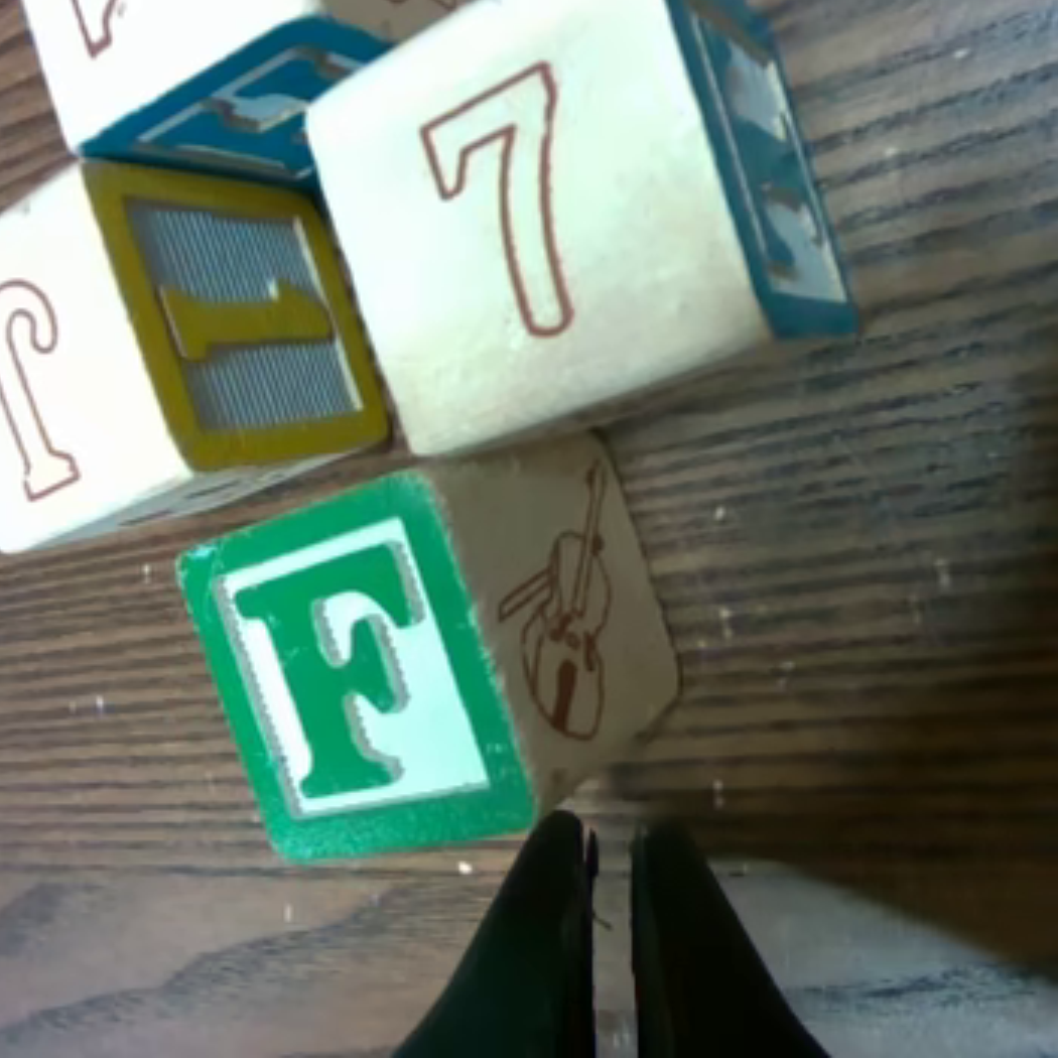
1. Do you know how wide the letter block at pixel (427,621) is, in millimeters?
Somewhere near 41 millimeters.
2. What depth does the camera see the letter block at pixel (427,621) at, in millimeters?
Estimated at 78 millimeters.
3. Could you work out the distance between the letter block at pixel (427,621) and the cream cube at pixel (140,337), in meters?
Best guess: 0.037 meters.
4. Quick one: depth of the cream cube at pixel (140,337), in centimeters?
8.6 centimeters from the camera.
